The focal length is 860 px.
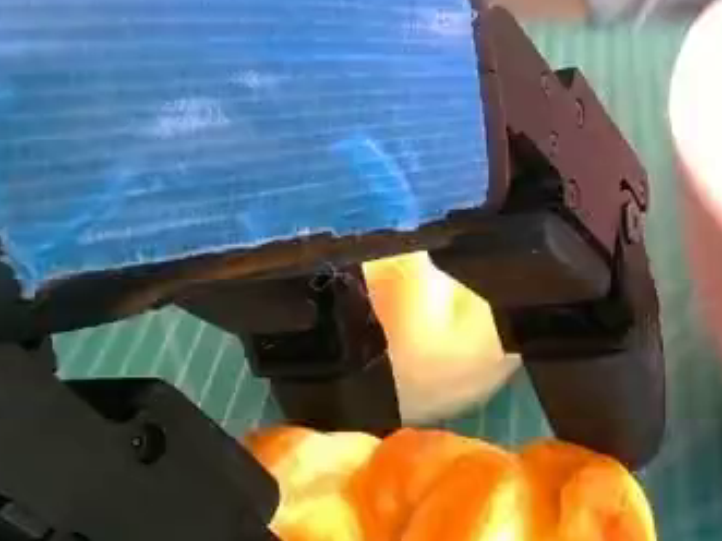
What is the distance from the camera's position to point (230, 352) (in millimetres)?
287

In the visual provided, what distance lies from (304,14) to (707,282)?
5.81 inches

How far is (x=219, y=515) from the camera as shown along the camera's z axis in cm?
9.0

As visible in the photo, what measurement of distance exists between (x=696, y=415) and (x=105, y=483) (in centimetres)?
20.5

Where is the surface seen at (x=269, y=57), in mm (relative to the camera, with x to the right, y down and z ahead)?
(-6, -15, 65)

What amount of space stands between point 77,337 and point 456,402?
133 millimetres

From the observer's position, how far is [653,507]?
0.221 m

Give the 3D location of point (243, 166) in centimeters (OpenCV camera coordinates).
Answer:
(-0.8, -0.7, 6.5)

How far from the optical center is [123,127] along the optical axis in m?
0.060

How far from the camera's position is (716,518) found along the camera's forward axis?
216 millimetres

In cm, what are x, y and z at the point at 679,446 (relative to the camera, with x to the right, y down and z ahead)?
(9.2, 5.1, 23.5)

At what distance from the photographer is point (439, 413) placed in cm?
24.9

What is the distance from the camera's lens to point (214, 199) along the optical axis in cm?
6.3

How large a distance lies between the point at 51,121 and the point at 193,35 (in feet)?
0.037

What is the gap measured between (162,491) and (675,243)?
25.7 cm

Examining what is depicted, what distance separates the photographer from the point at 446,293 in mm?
236

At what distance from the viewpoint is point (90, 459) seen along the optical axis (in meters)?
0.079
